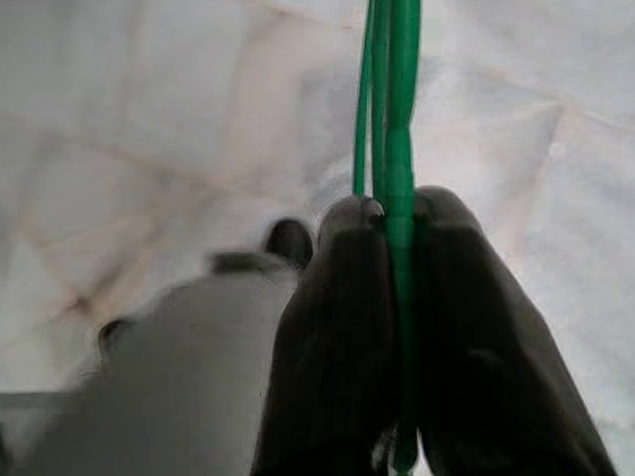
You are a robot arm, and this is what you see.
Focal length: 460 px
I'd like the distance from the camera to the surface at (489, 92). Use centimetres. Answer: roughly 58.8 centimetres
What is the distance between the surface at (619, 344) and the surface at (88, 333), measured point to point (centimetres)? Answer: roughly 71.1 centimetres
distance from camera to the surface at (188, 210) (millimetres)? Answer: roughly 598 millimetres
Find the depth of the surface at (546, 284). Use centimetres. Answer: roughly 59.7 centimetres
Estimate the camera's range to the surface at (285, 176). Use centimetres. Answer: roughly 59.6 centimetres
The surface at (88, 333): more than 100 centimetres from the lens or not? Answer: no
